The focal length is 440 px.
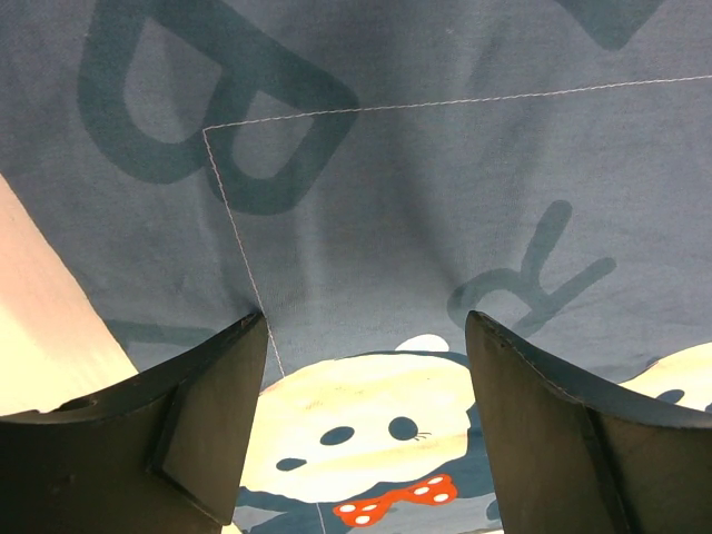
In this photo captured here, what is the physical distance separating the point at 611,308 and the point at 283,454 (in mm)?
159

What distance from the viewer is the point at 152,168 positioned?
0.344ft

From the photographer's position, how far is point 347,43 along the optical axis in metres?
0.09

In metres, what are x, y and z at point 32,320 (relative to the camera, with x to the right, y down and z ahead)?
(-0.099, 0.016, 0.130)

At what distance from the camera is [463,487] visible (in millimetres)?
274

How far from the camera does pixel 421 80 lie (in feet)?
0.33

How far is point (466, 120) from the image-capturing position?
110 mm

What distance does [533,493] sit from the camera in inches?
3.47

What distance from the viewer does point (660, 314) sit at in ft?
0.59

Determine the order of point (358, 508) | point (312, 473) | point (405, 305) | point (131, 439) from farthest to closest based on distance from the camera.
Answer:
point (358, 508) → point (312, 473) → point (405, 305) → point (131, 439)

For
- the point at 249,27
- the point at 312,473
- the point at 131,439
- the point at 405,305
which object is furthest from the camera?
the point at 312,473

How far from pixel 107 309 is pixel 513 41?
0.13m

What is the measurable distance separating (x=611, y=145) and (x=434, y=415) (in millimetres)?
139

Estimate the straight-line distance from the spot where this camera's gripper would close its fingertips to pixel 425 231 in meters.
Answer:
0.04

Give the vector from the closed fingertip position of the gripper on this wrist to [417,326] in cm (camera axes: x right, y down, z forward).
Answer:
(2.0, 0.2, 1.1)

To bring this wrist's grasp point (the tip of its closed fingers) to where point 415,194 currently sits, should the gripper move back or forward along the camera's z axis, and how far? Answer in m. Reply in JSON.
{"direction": "back", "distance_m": 0.027}

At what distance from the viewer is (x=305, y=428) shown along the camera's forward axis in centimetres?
19.4

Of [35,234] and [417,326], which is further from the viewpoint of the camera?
[417,326]

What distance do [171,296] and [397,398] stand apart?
0.347ft

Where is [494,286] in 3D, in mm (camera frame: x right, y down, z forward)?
(47, 7, 153)

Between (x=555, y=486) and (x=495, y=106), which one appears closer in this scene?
(x=555, y=486)

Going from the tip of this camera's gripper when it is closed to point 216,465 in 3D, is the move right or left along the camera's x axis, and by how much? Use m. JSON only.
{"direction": "left", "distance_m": 0.035}

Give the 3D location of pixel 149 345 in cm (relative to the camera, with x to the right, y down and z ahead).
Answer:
(-7.1, 2.6, 14.4)

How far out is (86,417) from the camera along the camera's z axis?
0.198 feet

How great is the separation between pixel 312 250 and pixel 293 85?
0.05 meters

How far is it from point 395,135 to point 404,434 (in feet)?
0.51

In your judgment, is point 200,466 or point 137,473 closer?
point 137,473
